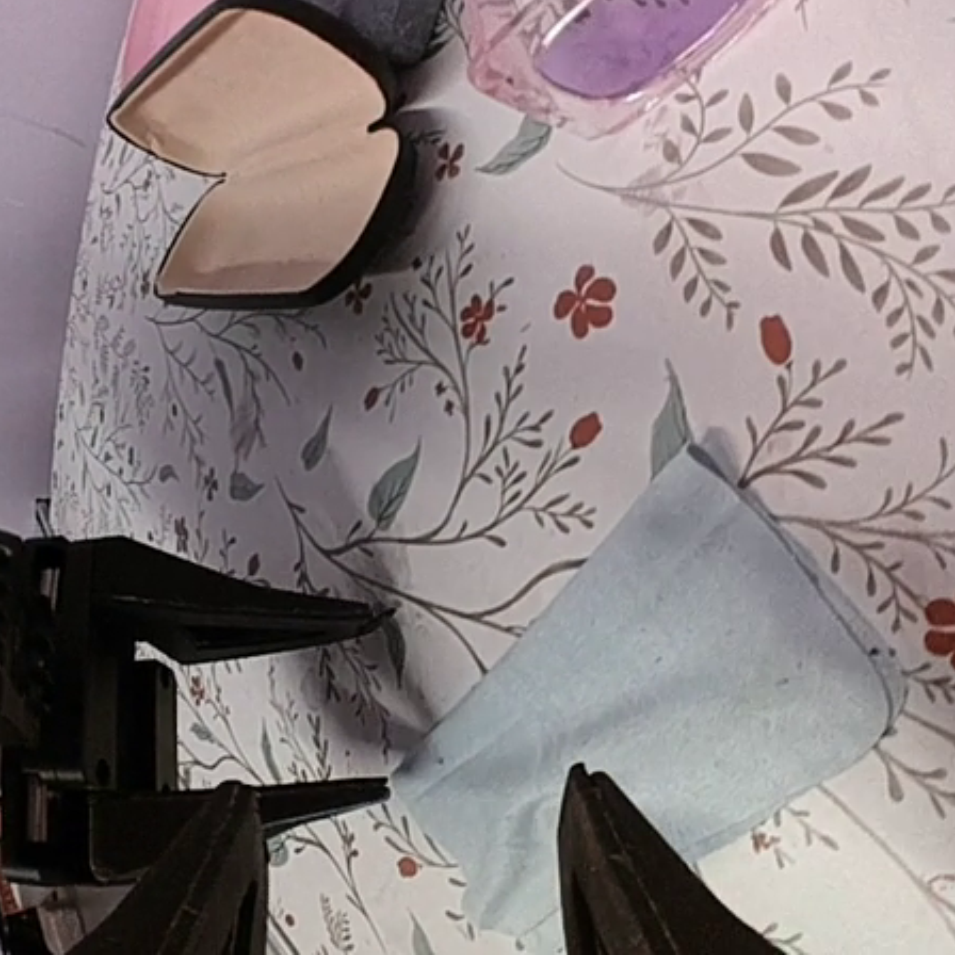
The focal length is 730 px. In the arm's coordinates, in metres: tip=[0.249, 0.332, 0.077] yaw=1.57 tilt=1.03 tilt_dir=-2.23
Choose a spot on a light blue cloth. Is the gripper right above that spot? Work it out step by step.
Light blue cloth: at (700, 668)
Where the gripper would land: (678, 711)
Offset right in the image ≈ 0.005 m
Offset up in the image ≈ 0.010 m
Image right, in the arm's axes = (cos(yaw), sin(yaw)) = (cos(1.57), sin(1.57)) = (0.001, 1.000)
Image up, in the arm's axes = (-sin(yaw), cos(yaw)) = (-1.000, 0.001)
Move = offset right × image right + offset up × image up = 0.005 × (0.001, 1.000) + 0.010 × (-1.000, 0.001) = (-0.010, 0.005) m
Goal = tip + move = (0.249, 0.332) + (-0.010, 0.005) = (0.239, 0.337) m
Length of the move = √((-0.010)² + 0.005²) = 0.011 m
Lined up (within 0.02 m)? 0.011 < 0.02, so yes
